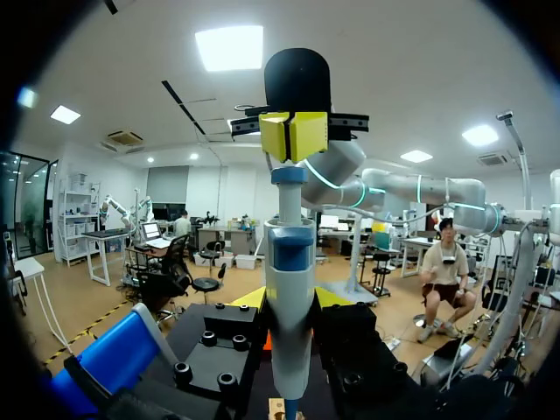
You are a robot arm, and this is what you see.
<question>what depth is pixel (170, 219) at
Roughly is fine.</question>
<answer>Maybe 16 ft.</answer>
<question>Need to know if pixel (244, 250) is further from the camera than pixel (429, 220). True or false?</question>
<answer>false</answer>
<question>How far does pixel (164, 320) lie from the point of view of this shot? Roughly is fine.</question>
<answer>It's about 5 ft away.</answer>
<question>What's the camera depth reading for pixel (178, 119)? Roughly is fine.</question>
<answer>8 ft from the camera.</answer>
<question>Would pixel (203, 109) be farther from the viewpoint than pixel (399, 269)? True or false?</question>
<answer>false</answer>
